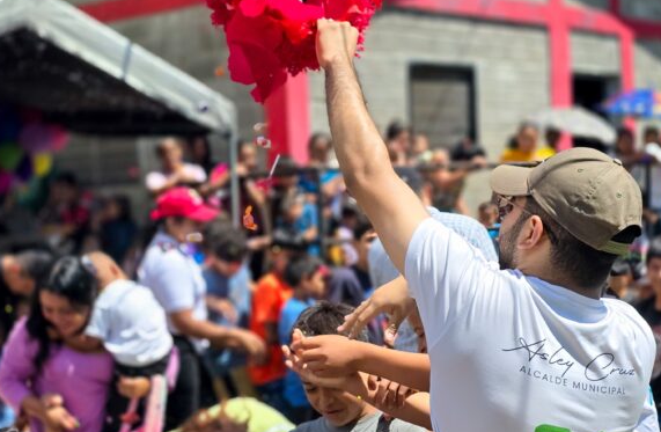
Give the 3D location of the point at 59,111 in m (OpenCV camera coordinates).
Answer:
(-2.48, -0.95, 9.27)

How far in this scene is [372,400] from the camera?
6.64ft

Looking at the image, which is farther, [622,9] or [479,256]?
[622,9]

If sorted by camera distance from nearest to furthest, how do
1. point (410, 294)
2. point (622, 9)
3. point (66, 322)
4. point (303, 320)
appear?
point (410, 294) → point (303, 320) → point (66, 322) → point (622, 9)

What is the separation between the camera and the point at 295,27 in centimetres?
204

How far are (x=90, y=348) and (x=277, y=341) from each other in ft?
5.37

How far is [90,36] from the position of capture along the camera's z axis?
21.8ft

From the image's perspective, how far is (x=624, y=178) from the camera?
1.81m

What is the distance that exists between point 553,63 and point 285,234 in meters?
6.64

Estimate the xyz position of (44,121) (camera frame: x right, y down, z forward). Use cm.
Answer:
(-265, -88, 941)

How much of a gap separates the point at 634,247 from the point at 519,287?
414cm

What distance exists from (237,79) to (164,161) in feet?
19.9

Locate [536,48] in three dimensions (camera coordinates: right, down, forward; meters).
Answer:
(2.49, -2.03, 12.32)

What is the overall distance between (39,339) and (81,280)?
311mm

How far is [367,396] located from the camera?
2.00 metres

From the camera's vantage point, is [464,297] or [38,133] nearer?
[464,297]

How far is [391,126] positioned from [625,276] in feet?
15.7

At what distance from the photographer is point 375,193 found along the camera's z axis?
1728 millimetres

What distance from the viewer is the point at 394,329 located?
215 cm

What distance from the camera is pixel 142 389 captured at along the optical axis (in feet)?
13.2

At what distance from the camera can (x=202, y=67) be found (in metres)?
10.0

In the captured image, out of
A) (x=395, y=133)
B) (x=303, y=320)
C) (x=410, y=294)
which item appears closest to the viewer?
(x=410, y=294)
